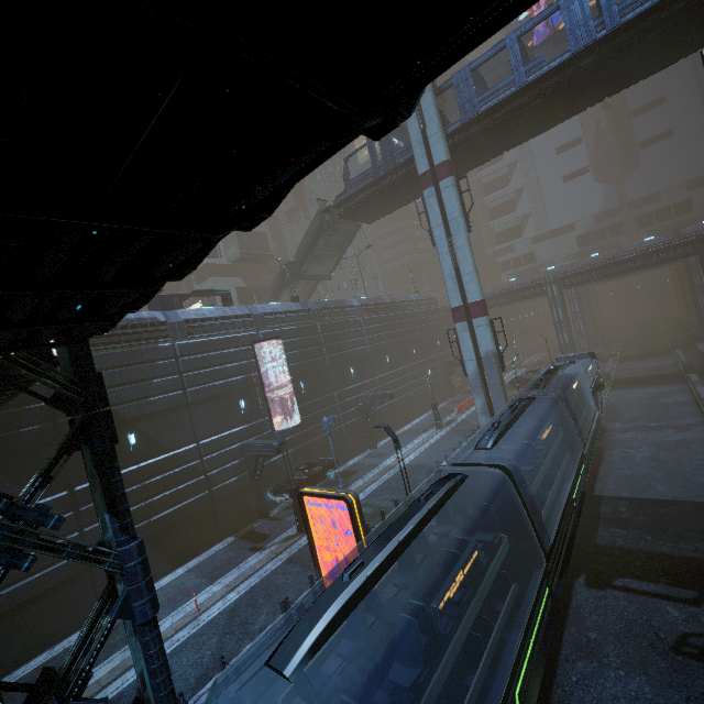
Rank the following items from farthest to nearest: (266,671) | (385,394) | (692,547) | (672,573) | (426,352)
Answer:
(426,352) → (385,394) → (692,547) → (672,573) → (266,671)

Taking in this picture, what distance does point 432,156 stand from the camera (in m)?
22.5

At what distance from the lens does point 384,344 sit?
1437 inches

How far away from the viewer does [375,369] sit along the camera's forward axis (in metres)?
35.0

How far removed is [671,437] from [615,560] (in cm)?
1375

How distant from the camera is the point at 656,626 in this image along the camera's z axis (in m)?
10.5

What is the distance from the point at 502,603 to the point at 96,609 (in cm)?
906

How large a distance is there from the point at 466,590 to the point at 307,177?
205 feet

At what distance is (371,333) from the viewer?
115ft

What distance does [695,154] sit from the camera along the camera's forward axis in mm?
61062

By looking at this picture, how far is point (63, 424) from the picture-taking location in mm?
16094

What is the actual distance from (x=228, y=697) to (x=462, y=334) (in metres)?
20.1

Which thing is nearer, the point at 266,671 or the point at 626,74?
the point at 266,671

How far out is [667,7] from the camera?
52.7ft

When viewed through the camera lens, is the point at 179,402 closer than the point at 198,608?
No

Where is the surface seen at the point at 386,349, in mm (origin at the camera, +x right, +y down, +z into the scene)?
(3618, -287, 36750)

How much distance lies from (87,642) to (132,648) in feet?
2.48

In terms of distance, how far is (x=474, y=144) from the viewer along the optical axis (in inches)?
905

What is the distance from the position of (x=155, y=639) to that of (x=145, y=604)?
0.70 m

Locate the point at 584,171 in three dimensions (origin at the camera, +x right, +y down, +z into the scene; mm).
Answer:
(47050, -36595, 71188)

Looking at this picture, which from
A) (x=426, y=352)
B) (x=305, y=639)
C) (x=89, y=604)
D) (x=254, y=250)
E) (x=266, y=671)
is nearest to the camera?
(x=305, y=639)

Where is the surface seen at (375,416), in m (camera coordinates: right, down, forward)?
(2.24, 6.08, 33.28)

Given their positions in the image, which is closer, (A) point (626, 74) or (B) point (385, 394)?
(A) point (626, 74)
